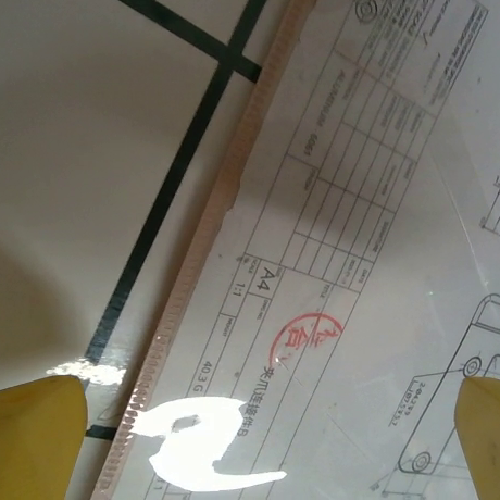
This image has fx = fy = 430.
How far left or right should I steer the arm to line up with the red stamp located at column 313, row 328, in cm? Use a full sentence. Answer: To line the gripper up with the red stamp located at column 313, row 328, it needs to move 1.3 cm to the right.
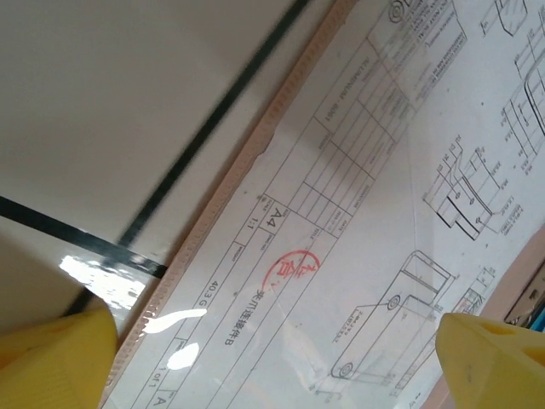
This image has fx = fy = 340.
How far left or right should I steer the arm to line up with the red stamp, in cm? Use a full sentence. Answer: To line the gripper up with the red stamp, it needs to move 0.9 cm to the right.
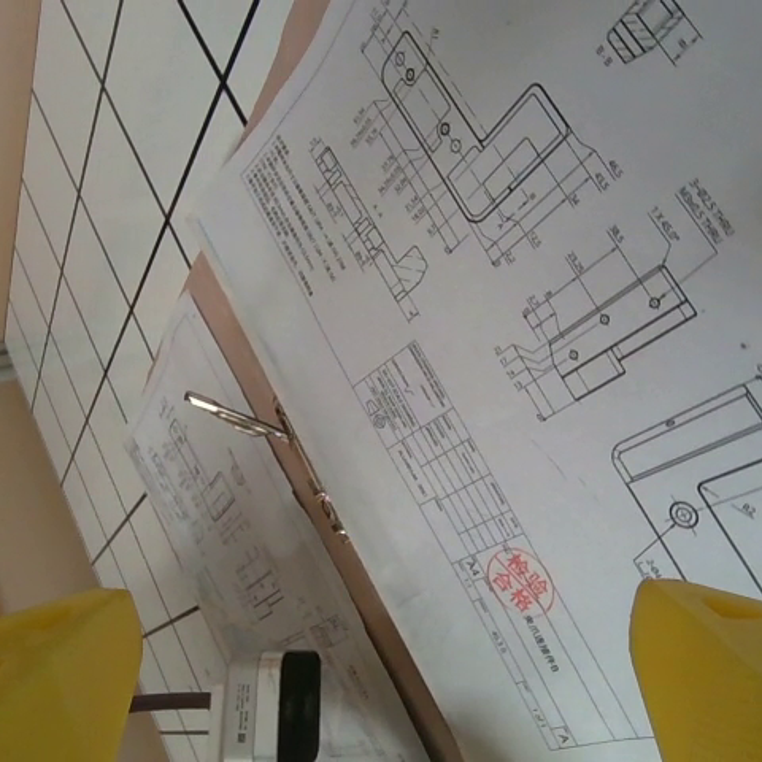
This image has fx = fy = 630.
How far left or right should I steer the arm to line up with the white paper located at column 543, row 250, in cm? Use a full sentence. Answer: To line the gripper up with the white paper located at column 543, row 250, it needs to move 4.8 cm to the right.
